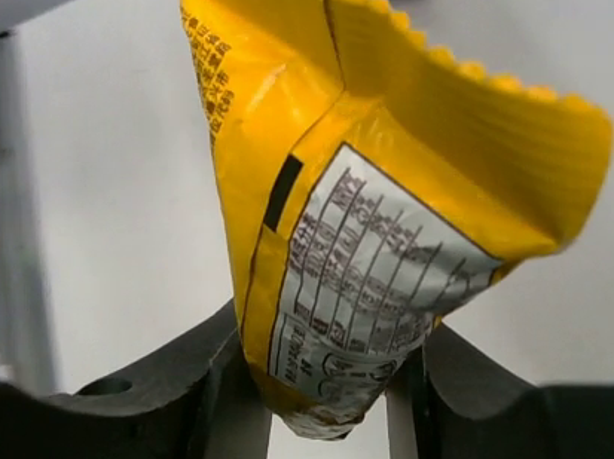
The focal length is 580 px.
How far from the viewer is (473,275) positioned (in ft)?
0.211

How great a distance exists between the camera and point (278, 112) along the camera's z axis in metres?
0.071

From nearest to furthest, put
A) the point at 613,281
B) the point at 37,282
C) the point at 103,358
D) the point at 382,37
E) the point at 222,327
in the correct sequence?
the point at 382,37
the point at 222,327
the point at 613,281
the point at 103,358
the point at 37,282

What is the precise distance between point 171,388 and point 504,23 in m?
0.543

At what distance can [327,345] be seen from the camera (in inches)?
3.14

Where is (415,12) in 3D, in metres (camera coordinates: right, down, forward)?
(0.107, -0.215, 0.563)

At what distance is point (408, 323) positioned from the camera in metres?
0.072

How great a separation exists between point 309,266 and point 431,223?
0.058 ft

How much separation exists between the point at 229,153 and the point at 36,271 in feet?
1.755

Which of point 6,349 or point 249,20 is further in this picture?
point 6,349

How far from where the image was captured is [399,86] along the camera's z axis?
63mm

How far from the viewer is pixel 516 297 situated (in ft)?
1.397

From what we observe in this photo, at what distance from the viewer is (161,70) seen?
0.618 metres

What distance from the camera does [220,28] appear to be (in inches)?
2.98

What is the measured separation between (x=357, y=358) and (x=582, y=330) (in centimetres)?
38.0

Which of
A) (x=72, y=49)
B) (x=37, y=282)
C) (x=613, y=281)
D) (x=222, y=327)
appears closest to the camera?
(x=222, y=327)

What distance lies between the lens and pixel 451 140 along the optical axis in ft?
0.201

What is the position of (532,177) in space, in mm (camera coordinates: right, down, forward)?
(23, -5, 58)

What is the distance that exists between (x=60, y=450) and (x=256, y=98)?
0.045m

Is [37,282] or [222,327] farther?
[37,282]

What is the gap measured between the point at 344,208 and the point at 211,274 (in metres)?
0.445

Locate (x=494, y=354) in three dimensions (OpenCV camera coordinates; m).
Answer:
(0.136, 0.091, 0.414)

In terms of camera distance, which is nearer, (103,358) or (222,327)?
(222,327)
